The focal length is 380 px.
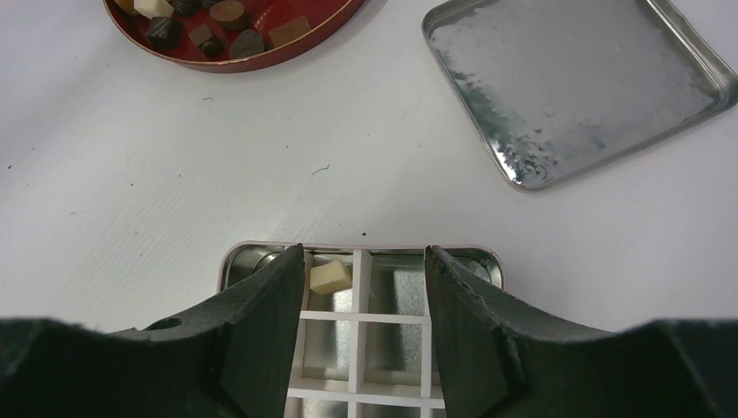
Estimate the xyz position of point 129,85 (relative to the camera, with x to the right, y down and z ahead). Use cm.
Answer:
(-23.5, -12.3, 36.8)

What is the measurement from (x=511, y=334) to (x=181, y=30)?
42.0cm

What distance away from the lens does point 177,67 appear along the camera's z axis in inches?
14.35

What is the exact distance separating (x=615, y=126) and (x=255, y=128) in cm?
29.4

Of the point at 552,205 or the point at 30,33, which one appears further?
the point at 30,33

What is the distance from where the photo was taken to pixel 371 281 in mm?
283

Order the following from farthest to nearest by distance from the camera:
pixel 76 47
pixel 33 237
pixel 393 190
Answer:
pixel 76 47, pixel 33 237, pixel 393 190

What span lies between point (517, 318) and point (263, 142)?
0.957 ft

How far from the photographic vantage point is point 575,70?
304mm

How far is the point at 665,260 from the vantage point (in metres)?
0.259

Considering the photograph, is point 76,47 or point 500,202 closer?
point 500,202

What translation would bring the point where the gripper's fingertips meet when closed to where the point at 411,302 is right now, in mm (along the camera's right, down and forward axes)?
(34, 51, 127)

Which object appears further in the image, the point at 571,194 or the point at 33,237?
the point at 33,237

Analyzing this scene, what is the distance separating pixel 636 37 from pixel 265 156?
0.322m

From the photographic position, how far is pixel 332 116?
0.326 meters

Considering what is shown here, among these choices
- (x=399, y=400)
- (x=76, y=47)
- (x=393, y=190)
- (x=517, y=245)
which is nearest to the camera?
(x=399, y=400)

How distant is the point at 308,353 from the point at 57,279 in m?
0.237

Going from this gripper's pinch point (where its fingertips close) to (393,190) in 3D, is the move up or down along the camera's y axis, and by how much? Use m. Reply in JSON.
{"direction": "up", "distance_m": 0.033}

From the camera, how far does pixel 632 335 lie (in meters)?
0.038

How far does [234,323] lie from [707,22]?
41.1 centimetres

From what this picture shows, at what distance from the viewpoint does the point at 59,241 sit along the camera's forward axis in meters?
0.334

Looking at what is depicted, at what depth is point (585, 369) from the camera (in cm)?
4.6

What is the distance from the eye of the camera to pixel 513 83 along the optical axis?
12.13 inches

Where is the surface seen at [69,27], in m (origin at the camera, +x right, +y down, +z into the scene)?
(-0.320, -0.196, 0.400)

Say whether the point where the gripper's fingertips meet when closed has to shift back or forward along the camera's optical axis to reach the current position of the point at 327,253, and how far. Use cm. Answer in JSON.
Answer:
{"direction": "forward", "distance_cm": 13.8}

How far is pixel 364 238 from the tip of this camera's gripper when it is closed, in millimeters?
145

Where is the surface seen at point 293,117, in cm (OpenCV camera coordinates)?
(-6.5, -8.2, 33.1)
